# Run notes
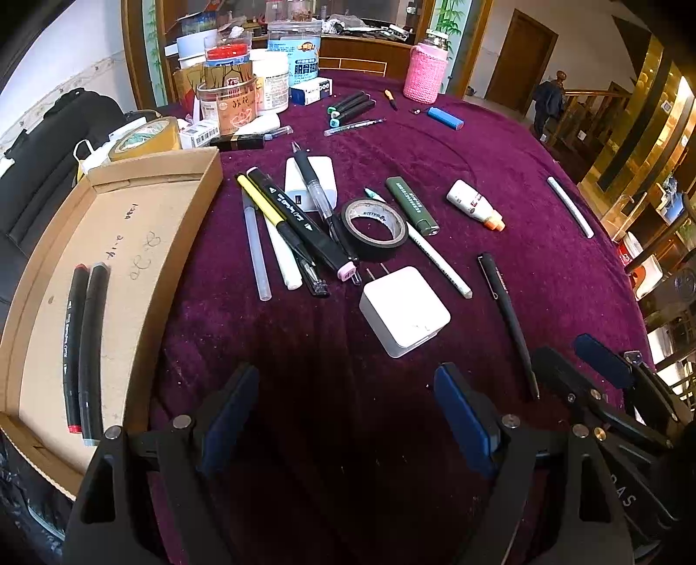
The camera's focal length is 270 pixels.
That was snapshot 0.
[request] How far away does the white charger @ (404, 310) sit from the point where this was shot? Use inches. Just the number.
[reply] 6.7
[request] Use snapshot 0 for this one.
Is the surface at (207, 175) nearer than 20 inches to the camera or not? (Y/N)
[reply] Y
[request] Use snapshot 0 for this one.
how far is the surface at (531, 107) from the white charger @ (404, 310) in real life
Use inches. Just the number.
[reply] 214.8
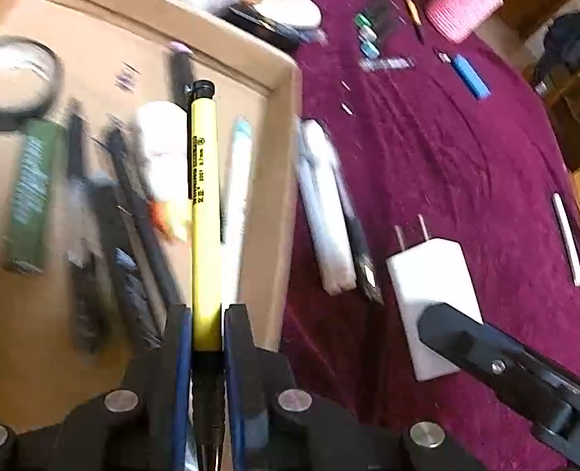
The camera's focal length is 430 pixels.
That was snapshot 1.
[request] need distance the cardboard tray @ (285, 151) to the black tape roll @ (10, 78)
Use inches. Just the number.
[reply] 6.6
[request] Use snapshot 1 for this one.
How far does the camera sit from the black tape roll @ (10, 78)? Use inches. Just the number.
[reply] 7.6
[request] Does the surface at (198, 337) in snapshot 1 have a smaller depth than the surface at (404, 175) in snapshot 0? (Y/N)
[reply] Y
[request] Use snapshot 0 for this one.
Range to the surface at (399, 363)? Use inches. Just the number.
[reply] 6.9
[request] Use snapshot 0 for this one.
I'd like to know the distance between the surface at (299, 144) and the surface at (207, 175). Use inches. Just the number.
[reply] 6.2
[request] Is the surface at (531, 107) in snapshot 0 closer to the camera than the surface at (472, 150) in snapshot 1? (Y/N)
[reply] N
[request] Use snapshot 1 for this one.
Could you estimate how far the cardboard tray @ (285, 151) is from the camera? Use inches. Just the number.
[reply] 9.6
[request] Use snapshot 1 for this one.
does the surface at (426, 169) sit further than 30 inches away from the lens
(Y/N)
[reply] N
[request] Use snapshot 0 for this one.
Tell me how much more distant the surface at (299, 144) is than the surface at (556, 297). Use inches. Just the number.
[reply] 3.1
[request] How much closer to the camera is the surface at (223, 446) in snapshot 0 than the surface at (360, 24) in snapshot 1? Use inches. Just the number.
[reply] 15.3
